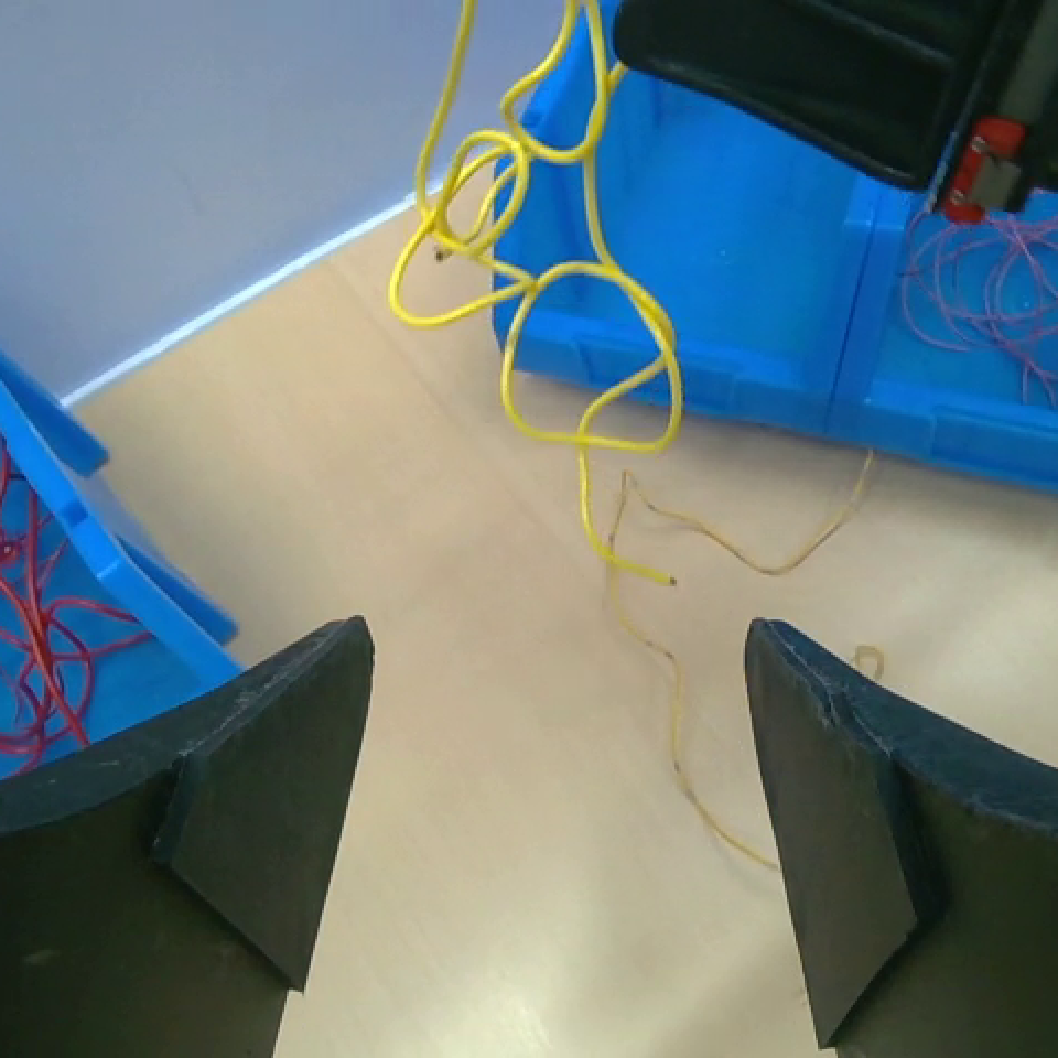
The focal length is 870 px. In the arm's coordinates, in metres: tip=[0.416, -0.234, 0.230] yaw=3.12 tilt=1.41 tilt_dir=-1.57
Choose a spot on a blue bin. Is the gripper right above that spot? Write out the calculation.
Blue bin: pixel (146, 666)
Where the gripper would land: (653, 855)
Offset right in the picture ≈ -0.226 m
Offset up in the picture ≈ 0.085 m
Picture right, in the arm's axes = (cos(yaw), sin(yaw)) = (cos(3.12), sin(3.12)) = (-1.000, 0.022)
Picture up, in the arm's axes = (-sin(yaw), cos(yaw)) = (-0.022, -1.000)
Move = offset right · picture right + offset up · picture up = -0.226 · (-1.000, 0.022) + 0.085 · (-0.022, -1.000) = (0.224, -0.090) m
Target = tip + move = (0.416, -0.234) + (0.224, -0.090) = (0.640, -0.324) m
Length of the move = √(0.224² + (-0.090)²) = 0.241 m
Lined up (within 0.02 m)? 0.241 ≥ 0.02, so no
